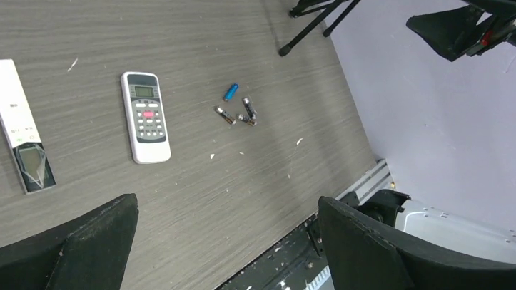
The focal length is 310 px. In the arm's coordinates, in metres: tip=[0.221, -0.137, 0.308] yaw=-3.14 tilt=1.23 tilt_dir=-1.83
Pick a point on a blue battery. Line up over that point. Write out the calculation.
Blue battery: pixel (233, 89)
Where the gripper would land: (85, 227)
Offset right in the image ≈ 0.218 m
Offset up in the image ≈ 0.257 m
Image right, in the arm's axes = (cos(yaw), sin(yaw)) = (cos(-3.14), sin(-3.14)) = (-1.000, -0.002)
Image up, in the arm's axes = (-sin(yaw), cos(yaw)) = (0.002, -1.000)
Move = offset right × image right + offset up × image up = 0.218 × (-1.000, -0.002) + 0.257 × (0.002, -1.000) = (-0.217, -0.257) m
New position = tip + move = (0.221, -0.137) + (-0.217, -0.257) = (0.004, -0.394) m
Length of the move = √((-0.217)² + (-0.257)²) = 0.336 m
Already lined up (within 0.02 m)? 0.336 ≥ 0.02, so no
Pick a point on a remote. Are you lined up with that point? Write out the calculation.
Remote: pixel (146, 123)
Where the gripper would land: (85, 227)
Offset right in the image ≈ 0.060 m
Offset up in the image ≈ 0.147 m
Image right, in the arm's axes = (cos(yaw), sin(yaw)) = (cos(-3.14), sin(-3.14)) = (-1.000, -0.002)
Image up, in the arm's axes = (-sin(yaw), cos(yaw)) = (0.002, -1.000)
Move = offset right × image right + offset up × image up = 0.060 × (-1.000, -0.002) + 0.147 × (0.002, -1.000) = (-0.060, -0.147) m
New position = tip + move = (0.221, -0.137) + (-0.060, -0.147) = (0.161, -0.284) m
Length of the move = √((-0.060)² + (-0.147)²) = 0.159 m
Lined up (within 0.02 m)? 0.159 ≥ 0.02, so no
